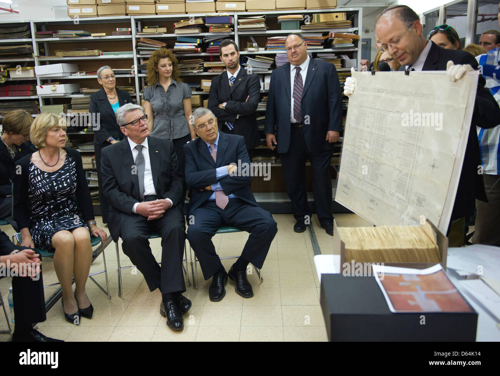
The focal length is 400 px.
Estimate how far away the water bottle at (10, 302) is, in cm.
278.7
